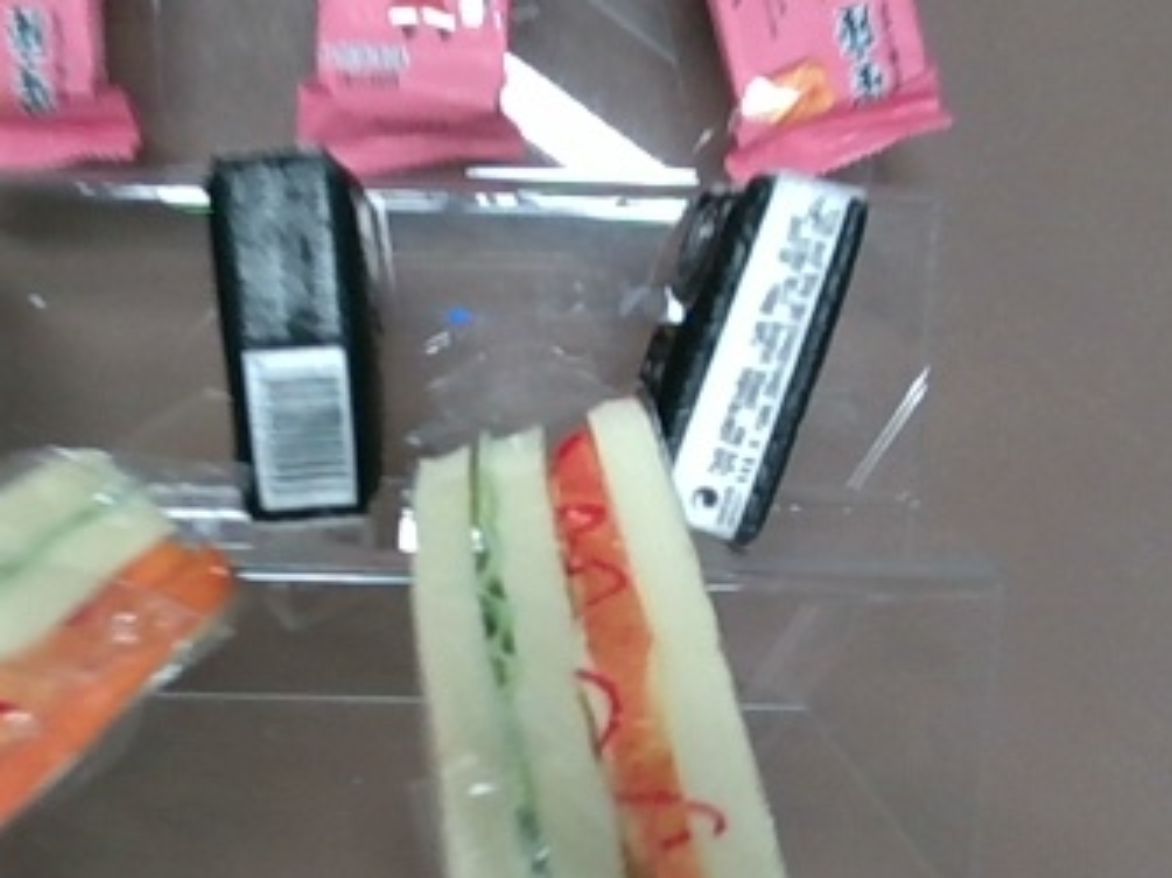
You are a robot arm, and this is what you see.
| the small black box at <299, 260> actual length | 7.2 cm |
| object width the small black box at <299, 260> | 3.0 cm |
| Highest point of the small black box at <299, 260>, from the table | 14.3 cm |
